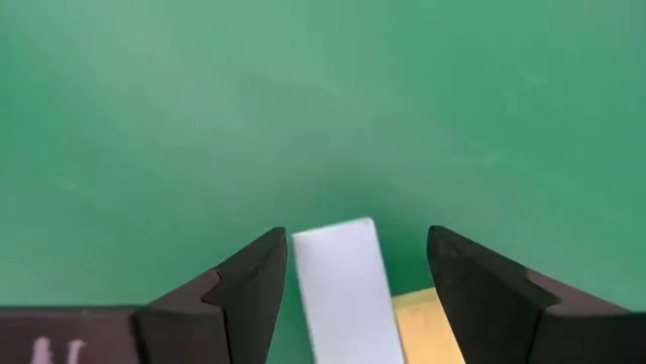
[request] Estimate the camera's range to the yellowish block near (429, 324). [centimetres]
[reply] 10.8 cm
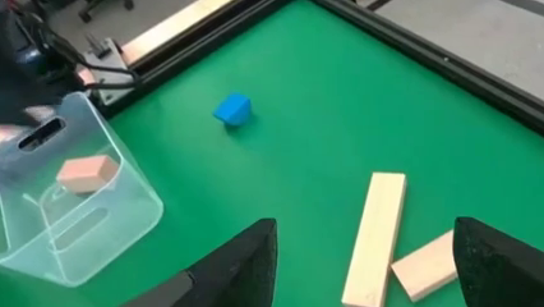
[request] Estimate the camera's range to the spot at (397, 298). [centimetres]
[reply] 29.8 cm
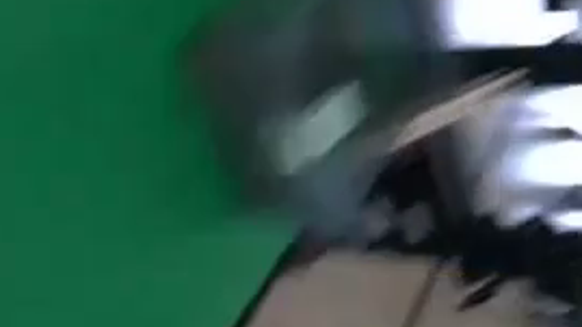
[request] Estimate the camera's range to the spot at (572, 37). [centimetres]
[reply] 54.6 cm
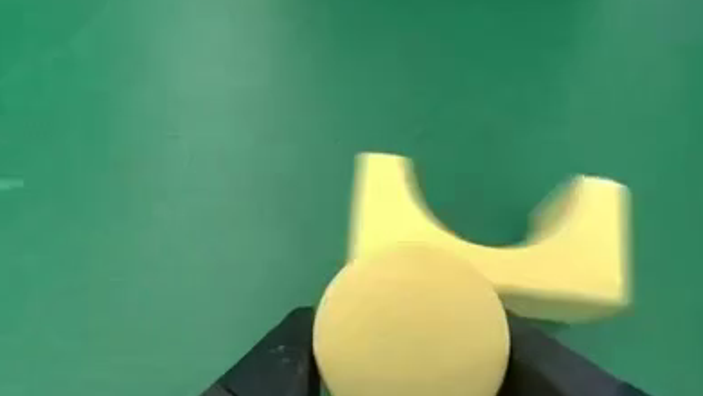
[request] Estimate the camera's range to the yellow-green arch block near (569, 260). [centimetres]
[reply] 12.3 cm
